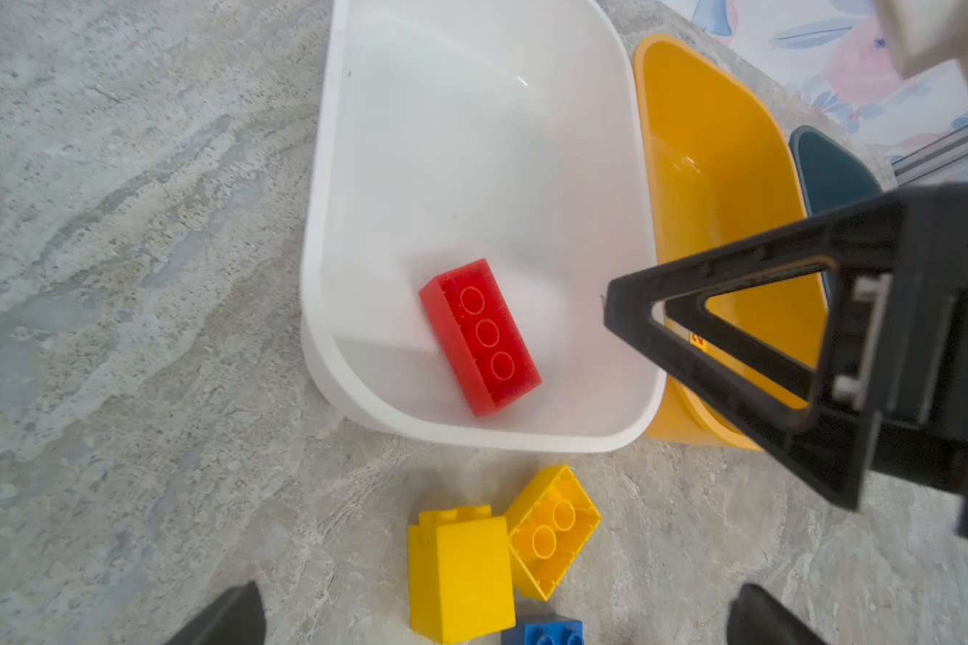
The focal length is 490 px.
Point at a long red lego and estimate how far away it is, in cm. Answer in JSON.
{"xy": [474, 327], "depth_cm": 23.0}
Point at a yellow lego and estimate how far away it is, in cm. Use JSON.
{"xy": [459, 558], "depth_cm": 18.8}
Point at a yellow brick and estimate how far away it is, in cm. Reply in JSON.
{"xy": [552, 515], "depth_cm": 22.8}
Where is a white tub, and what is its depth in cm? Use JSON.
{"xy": [479, 135], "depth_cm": 29.1}
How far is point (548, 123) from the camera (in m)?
0.320
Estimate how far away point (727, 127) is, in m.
0.373
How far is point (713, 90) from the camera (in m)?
0.348
